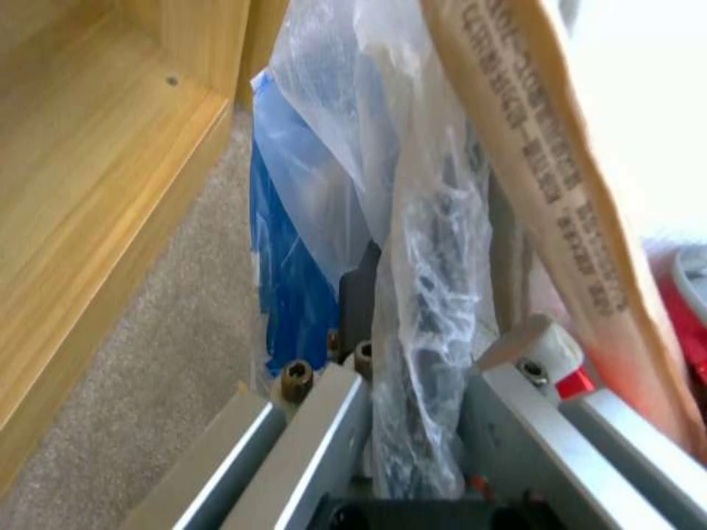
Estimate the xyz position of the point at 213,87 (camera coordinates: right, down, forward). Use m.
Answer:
(-0.204, -0.200, 0.525)

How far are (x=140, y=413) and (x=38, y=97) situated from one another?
1.003 ft

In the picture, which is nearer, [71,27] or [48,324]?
[48,324]

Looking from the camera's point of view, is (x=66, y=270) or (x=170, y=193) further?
(x=170, y=193)

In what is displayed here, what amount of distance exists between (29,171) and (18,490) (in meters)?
0.247

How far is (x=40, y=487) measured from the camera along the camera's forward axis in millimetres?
361

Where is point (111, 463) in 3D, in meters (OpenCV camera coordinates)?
(-0.264, 0.161, 0.391)

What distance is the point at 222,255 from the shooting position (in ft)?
1.746

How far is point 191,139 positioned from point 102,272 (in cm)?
17.7

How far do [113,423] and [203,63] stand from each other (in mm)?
366

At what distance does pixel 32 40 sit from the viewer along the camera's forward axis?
449 millimetres

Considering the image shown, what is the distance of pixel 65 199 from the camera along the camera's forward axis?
38.5 centimetres

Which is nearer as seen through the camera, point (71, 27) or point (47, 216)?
point (47, 216)

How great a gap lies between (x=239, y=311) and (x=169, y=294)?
93mm

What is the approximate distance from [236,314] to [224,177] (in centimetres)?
18.5

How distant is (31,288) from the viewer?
0.341 meters

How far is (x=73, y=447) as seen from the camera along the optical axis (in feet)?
1.253

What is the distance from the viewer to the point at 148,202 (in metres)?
0.419

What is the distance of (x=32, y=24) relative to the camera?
0.457 metres

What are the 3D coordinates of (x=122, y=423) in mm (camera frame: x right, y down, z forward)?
(-263, 134, 408)

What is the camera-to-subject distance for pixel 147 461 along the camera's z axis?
40.4 cm
